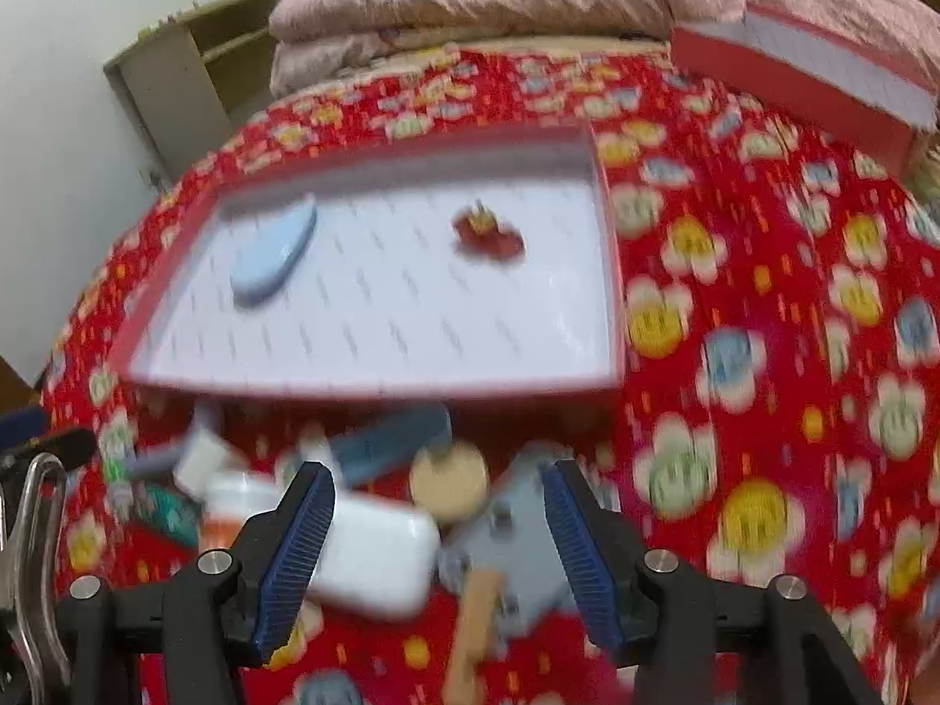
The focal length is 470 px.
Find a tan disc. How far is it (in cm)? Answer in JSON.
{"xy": [448, 474], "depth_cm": 17.6}
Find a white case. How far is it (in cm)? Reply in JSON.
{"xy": [377, 561], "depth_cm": 15.5}
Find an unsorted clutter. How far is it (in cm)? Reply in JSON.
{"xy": [364, 509], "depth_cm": 16.8}
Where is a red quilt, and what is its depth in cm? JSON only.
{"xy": [781, 372], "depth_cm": 15.1}
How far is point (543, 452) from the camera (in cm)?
17.7
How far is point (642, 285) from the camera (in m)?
0.21
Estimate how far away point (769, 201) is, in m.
0.19
